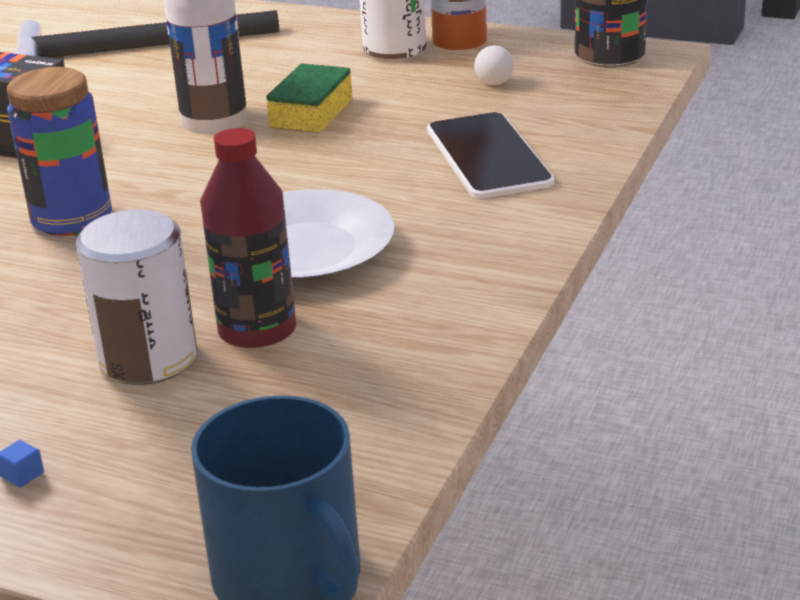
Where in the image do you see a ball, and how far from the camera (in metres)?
(494, 65), 1.507 metres

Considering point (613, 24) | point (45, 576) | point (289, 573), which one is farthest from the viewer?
point (613, 24)

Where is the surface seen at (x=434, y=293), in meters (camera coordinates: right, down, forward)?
(0.027, -0.005, 1.187)

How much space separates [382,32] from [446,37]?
78mm

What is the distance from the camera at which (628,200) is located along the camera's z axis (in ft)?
4.420

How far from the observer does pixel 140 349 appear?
3.530 feet

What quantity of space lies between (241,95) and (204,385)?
460 millimetres

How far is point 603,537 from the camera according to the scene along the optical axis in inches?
85.51

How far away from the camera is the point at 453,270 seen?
1.216 meters

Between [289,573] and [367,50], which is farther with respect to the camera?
[367,50]

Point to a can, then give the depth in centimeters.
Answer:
(137, 296), 105.4 centimeters

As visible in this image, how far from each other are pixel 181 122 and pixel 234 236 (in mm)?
432

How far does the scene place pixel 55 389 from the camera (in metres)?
1.098

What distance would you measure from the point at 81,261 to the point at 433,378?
264mm

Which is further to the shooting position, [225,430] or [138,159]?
[138,159]

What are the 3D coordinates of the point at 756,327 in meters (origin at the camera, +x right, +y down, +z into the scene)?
(0.624, 0.048, 2.628)

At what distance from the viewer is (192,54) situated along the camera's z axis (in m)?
1.425

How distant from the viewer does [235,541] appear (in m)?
0.851

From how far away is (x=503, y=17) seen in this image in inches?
156.72
